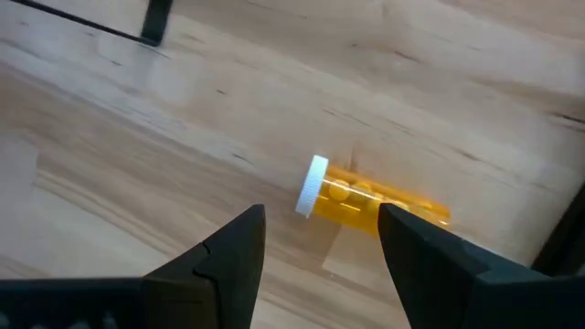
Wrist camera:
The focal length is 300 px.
<question>For the gripper to distance itself from the orange medicine bottle, does it need to move left or right?</question>
<answer>left</answer>
<question>Relative to the orange medicine bottle at x=351, y=198, where is the white cap at x=313, y=185 along the camera's left/right, up/down and forward/back axes? Give it in m.</question>
<answer>left 0.018 / up 0.007 / back 0.015</answer>
